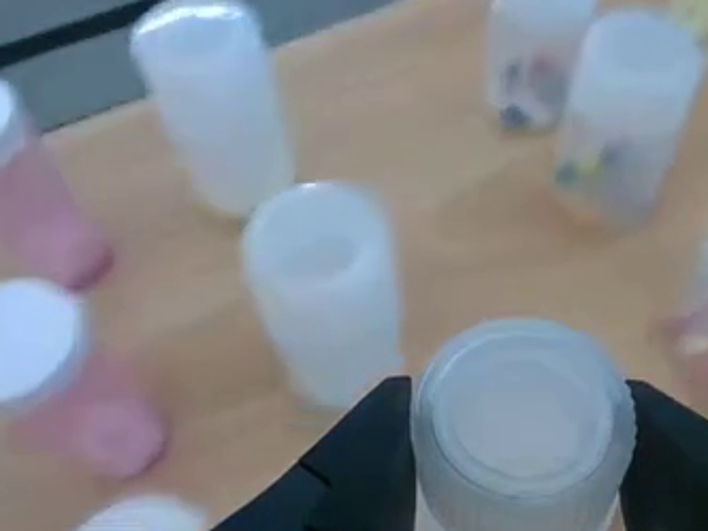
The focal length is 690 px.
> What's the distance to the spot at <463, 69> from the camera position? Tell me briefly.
Approximately 0.259 m.
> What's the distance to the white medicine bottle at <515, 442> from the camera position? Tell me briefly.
Approximately 0.089 m.
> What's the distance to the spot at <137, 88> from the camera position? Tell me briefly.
Approximately 1.621 m.
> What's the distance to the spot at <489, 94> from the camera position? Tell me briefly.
Approximately 0.244 m.
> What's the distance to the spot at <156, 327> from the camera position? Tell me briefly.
Approximately 0.211 m.
